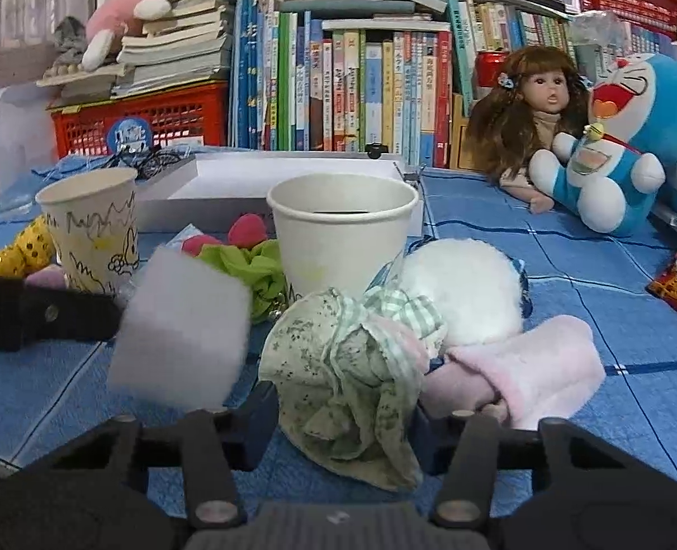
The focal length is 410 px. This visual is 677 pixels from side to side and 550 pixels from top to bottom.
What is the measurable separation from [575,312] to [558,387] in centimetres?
13.8

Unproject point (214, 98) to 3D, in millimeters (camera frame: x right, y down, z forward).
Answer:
(-196, -282, 602)

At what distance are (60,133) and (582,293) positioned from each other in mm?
873

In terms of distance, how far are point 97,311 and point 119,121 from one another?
66.8 cm

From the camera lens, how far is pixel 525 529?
0.047m

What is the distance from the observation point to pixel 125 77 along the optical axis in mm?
590

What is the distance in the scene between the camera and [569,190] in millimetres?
437

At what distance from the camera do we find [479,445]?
2.94 inches

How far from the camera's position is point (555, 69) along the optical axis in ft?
1.508

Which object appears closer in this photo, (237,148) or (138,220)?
(138,220)

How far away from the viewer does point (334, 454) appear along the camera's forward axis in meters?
0.148

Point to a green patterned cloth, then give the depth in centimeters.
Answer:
(349, 382), 12.7 centimeters

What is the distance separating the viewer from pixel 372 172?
551 millimetres

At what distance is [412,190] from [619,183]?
0.303m

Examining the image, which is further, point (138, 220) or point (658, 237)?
point (658, 237)

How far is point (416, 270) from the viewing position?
0.237 m

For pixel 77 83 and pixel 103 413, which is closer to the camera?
pixel 103 413

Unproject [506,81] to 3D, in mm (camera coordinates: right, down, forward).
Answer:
(234, -273, 505)
